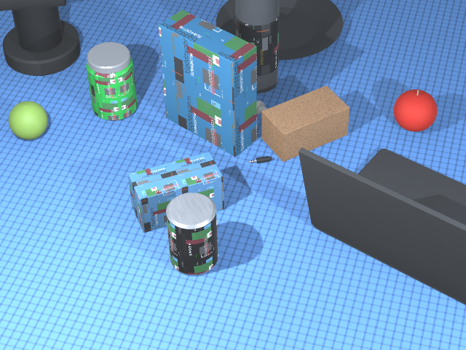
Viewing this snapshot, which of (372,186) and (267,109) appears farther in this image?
(267,109)

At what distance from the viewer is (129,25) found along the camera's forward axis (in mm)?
2027

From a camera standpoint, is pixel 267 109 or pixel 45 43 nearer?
pixel 267 109

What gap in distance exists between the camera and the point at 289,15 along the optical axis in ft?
6.677

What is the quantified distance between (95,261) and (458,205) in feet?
1.902

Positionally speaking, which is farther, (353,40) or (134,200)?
(353,40)

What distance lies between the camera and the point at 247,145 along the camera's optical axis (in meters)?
1.763

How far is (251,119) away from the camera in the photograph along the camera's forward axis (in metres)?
1.732

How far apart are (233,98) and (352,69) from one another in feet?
1.137

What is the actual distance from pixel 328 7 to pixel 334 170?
2.214 ft

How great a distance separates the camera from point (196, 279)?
1.555 m

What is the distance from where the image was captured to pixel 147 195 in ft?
5.184

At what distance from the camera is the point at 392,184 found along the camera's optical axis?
5.505 feet

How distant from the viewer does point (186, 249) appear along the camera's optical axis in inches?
59.71

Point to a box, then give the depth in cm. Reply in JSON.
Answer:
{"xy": [173, 184], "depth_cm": 159.5}

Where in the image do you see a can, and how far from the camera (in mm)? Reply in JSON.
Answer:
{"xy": [192, 233], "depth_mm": 1492}

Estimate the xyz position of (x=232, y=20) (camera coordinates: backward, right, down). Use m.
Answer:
(-2.016, -0.001, -0.303)

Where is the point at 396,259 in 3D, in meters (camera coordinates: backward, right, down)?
(-1.536, 0.244, 0.127)

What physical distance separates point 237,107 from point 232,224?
193 mm
